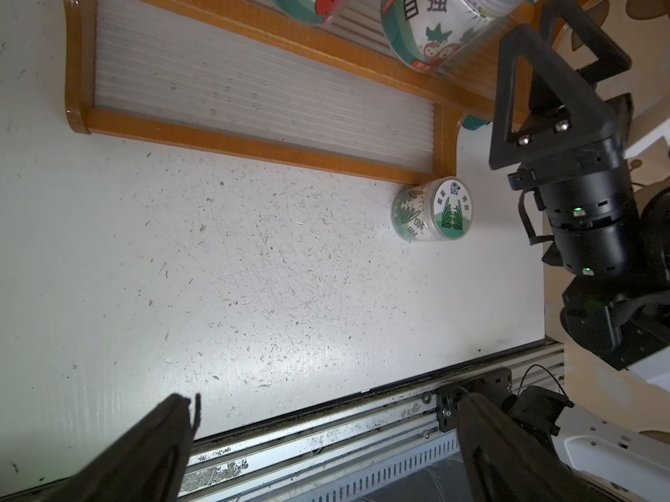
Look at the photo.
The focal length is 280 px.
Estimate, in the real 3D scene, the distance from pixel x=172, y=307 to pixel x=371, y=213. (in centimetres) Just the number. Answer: 29.2
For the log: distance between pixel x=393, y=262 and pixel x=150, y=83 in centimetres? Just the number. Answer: 38.2
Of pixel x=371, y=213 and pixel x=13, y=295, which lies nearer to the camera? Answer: pixel x=13, y=295
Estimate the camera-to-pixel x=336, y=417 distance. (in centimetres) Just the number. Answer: 40.3
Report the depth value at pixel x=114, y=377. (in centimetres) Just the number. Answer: 28.7
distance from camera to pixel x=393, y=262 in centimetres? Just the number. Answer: 45.3
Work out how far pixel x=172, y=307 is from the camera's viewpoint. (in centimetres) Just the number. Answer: 31.1
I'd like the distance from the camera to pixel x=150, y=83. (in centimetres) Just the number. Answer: 30.2
